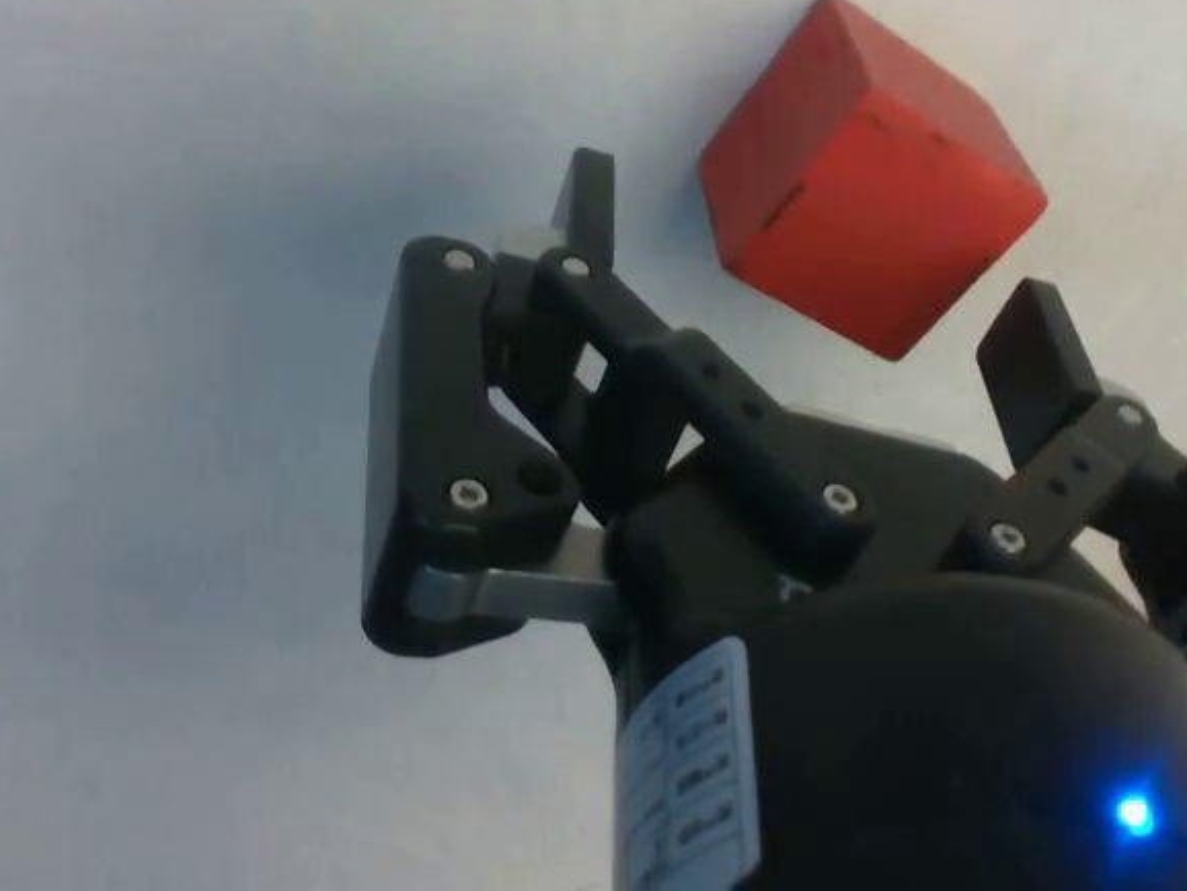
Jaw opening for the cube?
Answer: 2.6 inches or so.
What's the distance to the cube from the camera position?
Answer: Around 9.6 inches.
